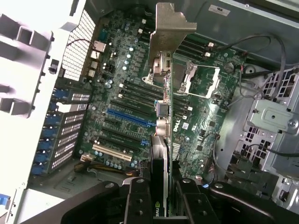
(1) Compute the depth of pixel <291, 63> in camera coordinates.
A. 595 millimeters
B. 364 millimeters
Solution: B. 364 millimeters
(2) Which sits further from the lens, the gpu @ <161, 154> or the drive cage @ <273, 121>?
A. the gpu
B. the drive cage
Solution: B. the drive cage
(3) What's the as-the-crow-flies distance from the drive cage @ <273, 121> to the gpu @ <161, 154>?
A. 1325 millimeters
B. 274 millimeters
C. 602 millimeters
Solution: B. 274 millimeters
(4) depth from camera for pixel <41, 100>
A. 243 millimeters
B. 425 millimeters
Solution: A. 243 millimeters
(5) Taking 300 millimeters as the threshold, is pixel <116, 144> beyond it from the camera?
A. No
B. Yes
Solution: B. Yes
